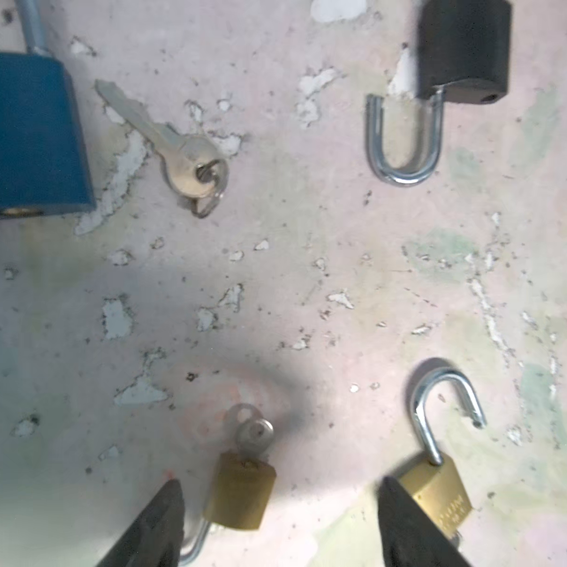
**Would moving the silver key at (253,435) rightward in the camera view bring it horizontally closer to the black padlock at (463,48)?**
Yes

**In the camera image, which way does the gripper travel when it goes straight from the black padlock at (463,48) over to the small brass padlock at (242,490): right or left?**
Left

